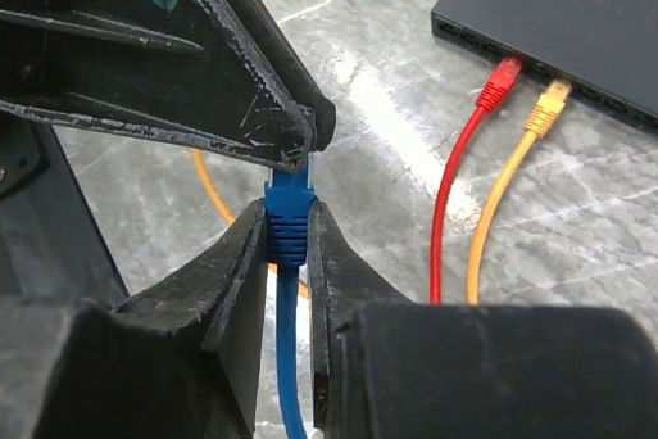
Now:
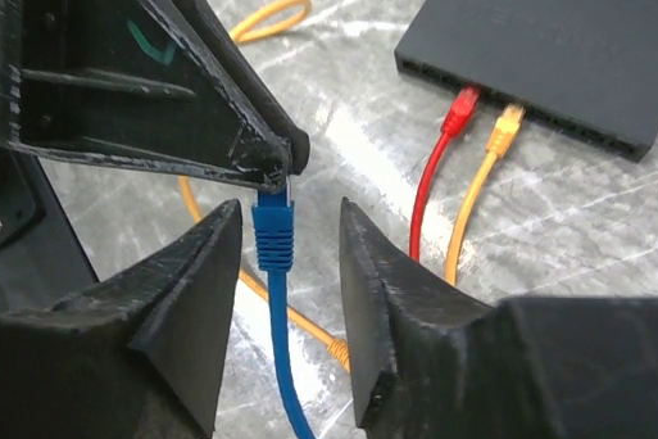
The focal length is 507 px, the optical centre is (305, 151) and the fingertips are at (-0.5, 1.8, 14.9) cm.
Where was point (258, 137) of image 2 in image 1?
[277, 107]
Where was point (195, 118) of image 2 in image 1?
[202, 79]
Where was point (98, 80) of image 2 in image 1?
[86, 26]
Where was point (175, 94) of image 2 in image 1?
[179, 48]
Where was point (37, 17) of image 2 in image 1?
out of view
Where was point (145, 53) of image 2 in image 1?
out of view
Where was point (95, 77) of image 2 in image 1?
[83, 22]
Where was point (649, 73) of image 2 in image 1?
out of view
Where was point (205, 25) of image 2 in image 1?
out of view
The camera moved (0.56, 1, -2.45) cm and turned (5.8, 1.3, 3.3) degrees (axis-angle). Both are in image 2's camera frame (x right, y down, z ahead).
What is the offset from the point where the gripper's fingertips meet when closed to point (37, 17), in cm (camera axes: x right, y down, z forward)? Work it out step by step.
Match in image 1: out of view, so can't triangulate
Depth ≈ 14.0 cm
Right of the camera = (x - centre x) × depth / focal length = (37 - 305) × 14.0 / 507 = -7.4 cm
Down from the camera = (y - centre y) × depth / focal length = (17 - 151) × 14.0 / 507 = -3.7 cm
From the fingertips = (right, down, depth) - fingertips = (-7.4, -3.7, 14.0) - (-0.5, 1.8, 14.9) = (-6.9, -5.5, -0.9) cm
Between the fingers? no
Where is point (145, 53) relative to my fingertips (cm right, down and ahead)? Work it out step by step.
Match in image 1: out of view, so can't triangulate
Depth ≈ 14.7 cm
Right of the camera = (x - centre x) × depth / focal length = (145 - 305) × 14.7 / 507 = -4.6 cm
Down from the camera = (y - centre y) × depth / focal length = (53 - 151) × 14.7 / 507 = -2.8 cm
From the fingertips = (right, down, depth) - fingertips = (-4.6, -2.8, 14.7) - (-0.5, 1.8, 14.9) = (-4.1, -4.6, -0.2) cm
Between the fingers? no
